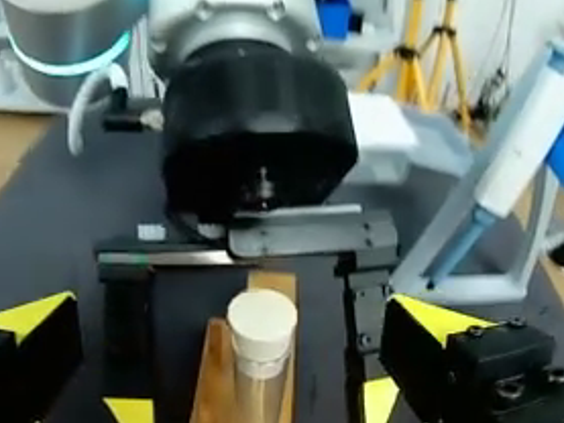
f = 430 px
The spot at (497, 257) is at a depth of 470 millimeters.
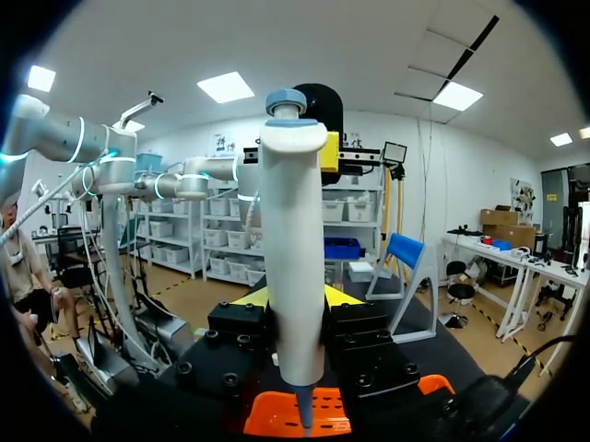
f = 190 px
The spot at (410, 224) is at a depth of 2523 millimeters.
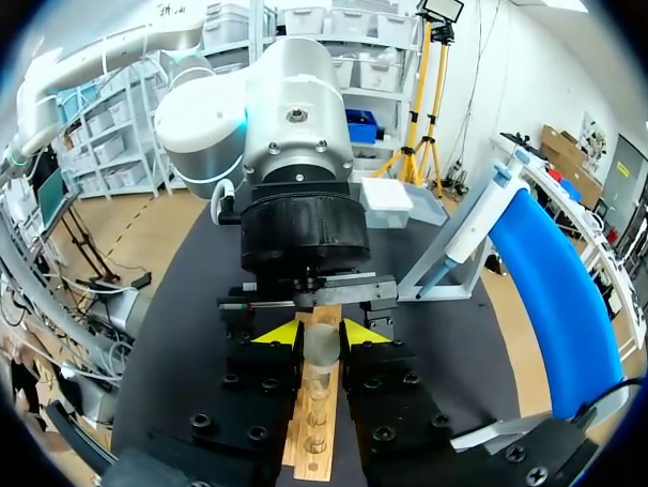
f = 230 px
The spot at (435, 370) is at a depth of 281 millimeters.
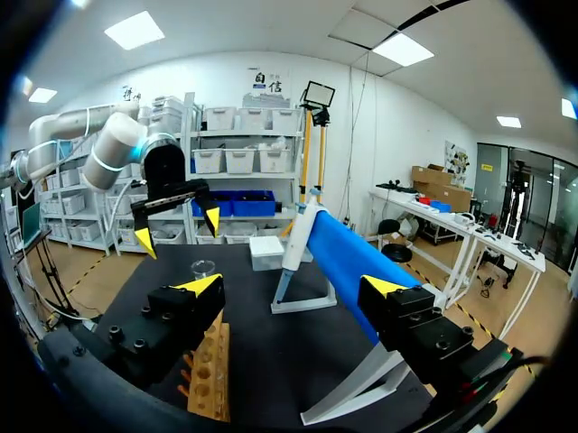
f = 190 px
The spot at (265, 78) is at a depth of 1992 millimeters.
